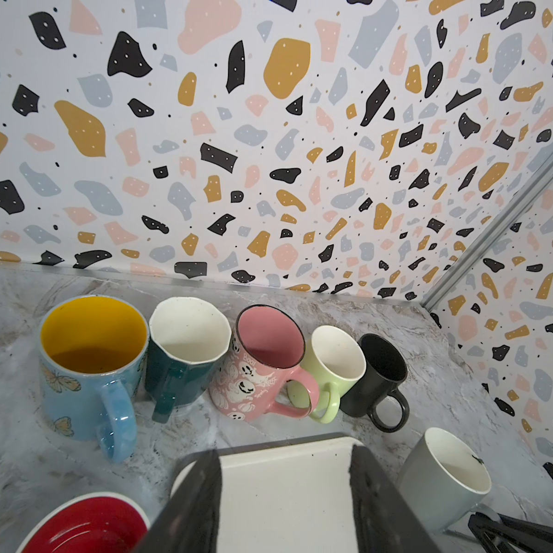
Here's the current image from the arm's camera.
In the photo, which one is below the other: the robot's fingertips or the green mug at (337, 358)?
The robot's fingertips.
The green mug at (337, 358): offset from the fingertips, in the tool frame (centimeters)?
Right 8 centimeters, then down 20 centimeters, then forward 30 centimeters.
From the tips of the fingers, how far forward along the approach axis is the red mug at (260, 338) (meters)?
Roughly 0.27 meters.
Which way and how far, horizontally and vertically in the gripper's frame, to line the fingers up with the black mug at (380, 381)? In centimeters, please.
Right 13 centimeters, then down 21 centimeters.
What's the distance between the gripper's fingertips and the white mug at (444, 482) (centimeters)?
Roughly 33 centimeters.
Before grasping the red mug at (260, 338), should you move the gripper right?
Nope.
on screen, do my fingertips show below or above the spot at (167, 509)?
Above.
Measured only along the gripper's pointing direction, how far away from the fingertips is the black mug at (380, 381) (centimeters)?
Roughly 27 centimeters.
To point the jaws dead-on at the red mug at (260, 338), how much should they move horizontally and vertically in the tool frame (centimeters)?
Left 3 centimeters, then down 14 centimeters.
